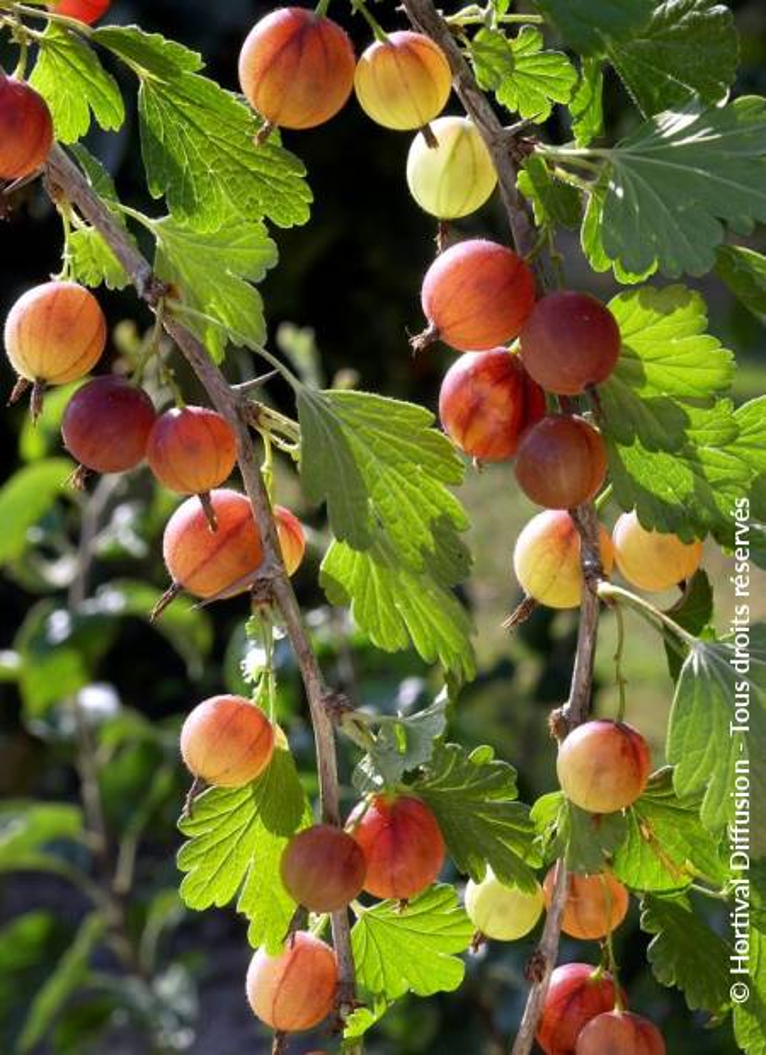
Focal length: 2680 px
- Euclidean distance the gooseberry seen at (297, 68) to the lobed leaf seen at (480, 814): 13cm
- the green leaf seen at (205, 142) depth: 46cm
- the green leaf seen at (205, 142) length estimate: 4cm
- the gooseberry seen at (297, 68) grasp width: 2cm
